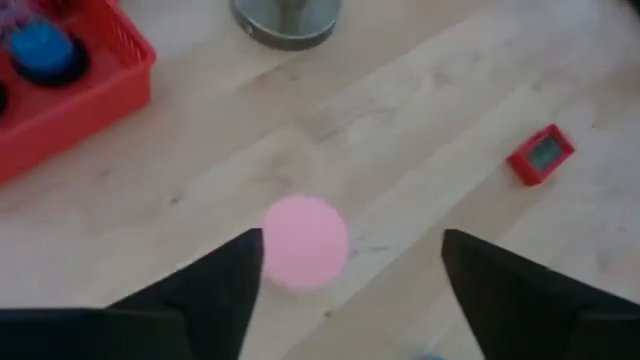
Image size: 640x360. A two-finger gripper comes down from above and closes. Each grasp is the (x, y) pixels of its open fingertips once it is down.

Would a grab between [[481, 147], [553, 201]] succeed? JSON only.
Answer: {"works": false, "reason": "slips"}

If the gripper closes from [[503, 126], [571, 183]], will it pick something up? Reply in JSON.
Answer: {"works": true}

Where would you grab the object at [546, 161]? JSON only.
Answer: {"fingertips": [[519, 132], [555, 179]]}

